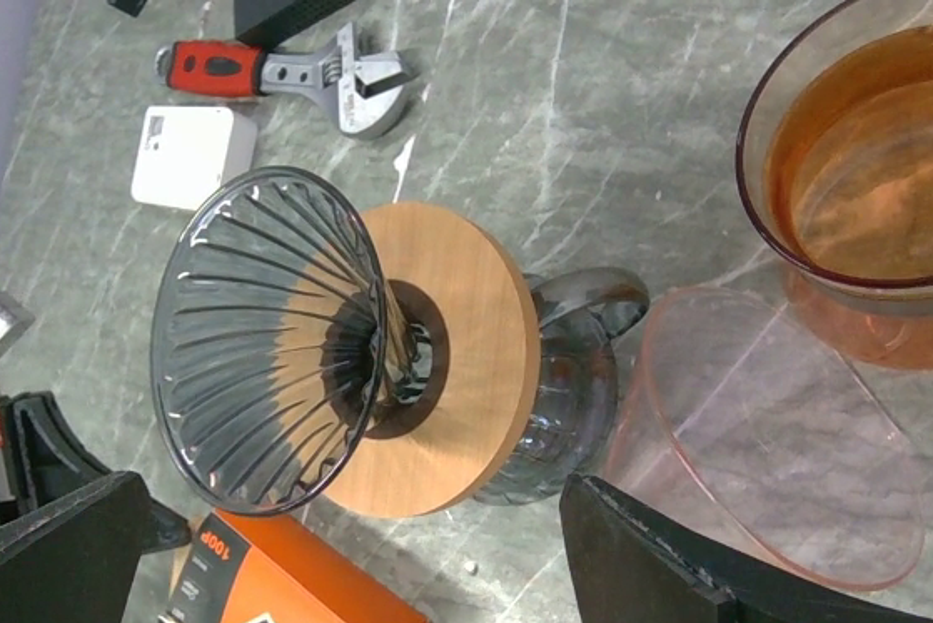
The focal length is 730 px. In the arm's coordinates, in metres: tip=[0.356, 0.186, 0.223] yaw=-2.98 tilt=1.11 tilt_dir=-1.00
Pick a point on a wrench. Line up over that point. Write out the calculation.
Wrench: pixel (351, 82)
Going straight down, the gripper lands at: (675, 478)
Error right in the picture ≈ -0.165 m
Error up in the picture ≈ 0.225 m
Picture right, in the arm's axes = (cos(yaw), sin(yaw)) = (cos(-2.98), sin(-2.98)) = (-0.987, -0.161)
Picture up, in the arm's axes = (-sin(yaw), cos(yaw)) = (0.161, -0.987)
Move = error right · picture right + error up · picture up = -0.165 · (-0.987, -0.161) + 0.225 · (0.161, -0.987) = (0.199, -0.196) m
Goal = tip + move = (0.356, 0.186) + (0.199, -0.196) = (0.555, -0.010) m
Length of the move = √(0.199² + (-0.196)²) = 0.279 m
Lined up to begin with (within 0.02 m)? 0.279 ≥ 0.02, so no
